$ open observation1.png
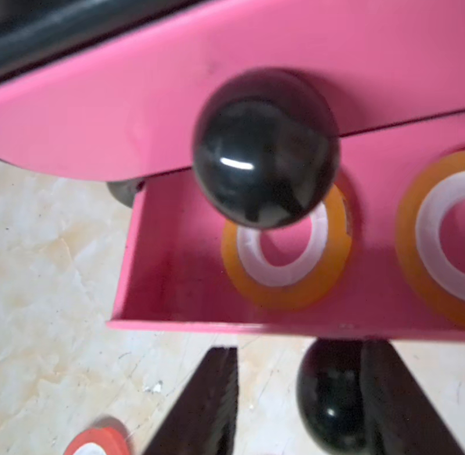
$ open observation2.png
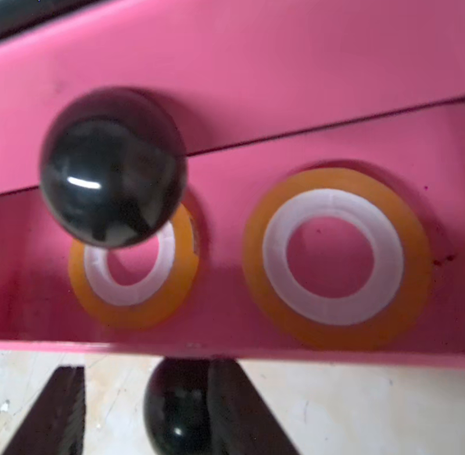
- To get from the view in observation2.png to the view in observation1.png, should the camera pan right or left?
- Left.
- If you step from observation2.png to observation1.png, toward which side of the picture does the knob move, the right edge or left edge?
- Right edge.
